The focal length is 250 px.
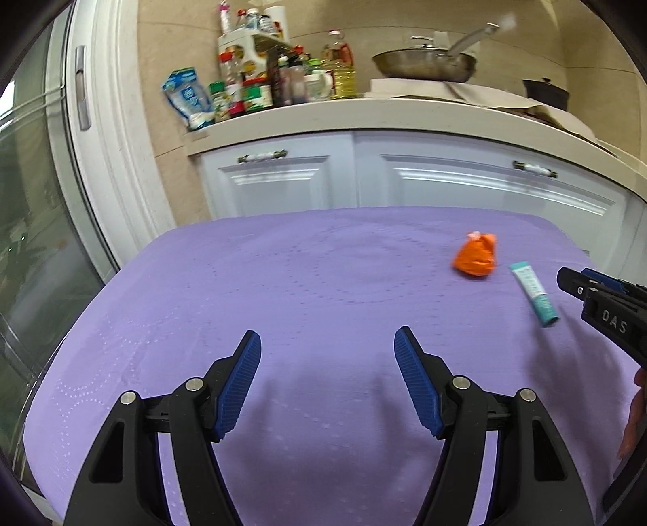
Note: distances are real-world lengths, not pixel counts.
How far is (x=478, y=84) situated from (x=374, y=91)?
0.607 m

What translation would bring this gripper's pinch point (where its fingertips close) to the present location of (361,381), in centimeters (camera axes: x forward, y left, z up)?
(2.7, -2.4, -4.0)

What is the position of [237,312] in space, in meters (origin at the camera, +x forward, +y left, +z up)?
(0.223, 0.085, -0.039)

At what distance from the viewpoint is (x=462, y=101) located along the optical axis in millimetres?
379

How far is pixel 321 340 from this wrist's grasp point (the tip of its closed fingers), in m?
0.063

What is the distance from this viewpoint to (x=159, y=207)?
0.456 m

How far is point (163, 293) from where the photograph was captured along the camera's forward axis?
257 mm

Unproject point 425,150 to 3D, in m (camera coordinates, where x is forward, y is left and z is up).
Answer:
(0.414, -0.190, 0.236)

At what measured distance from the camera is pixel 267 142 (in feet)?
1.549

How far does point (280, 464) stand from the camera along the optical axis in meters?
0.114

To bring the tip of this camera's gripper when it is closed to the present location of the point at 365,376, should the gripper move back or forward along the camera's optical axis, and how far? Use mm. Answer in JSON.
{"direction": "forward", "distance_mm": 30}

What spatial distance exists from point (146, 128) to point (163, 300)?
413mm

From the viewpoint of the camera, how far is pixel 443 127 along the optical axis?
0.363 meters

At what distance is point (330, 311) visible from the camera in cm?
21.4

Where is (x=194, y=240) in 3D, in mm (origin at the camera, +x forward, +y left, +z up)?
(361, 217, 51)

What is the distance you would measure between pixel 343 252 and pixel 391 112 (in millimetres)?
299

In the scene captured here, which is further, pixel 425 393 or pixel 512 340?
pixel 512 340

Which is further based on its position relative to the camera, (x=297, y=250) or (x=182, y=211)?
(x=182, y=211)

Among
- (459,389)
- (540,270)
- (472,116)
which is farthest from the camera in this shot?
(472,116)

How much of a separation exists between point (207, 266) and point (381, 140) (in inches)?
15.05

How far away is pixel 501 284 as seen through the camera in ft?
0.692

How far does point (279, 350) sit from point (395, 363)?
89mm

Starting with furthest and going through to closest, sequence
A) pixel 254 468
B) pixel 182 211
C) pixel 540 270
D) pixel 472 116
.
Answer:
1. pixel 182 211
2. pixel 472 116
3. pixel 540 270
4. pixel 254 468

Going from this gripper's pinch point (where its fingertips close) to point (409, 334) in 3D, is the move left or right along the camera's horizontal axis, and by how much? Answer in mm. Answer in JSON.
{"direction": "right", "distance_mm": 37}

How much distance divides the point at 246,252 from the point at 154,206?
0.334 m

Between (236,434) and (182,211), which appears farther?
(182,211)

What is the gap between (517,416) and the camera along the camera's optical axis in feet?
0.171
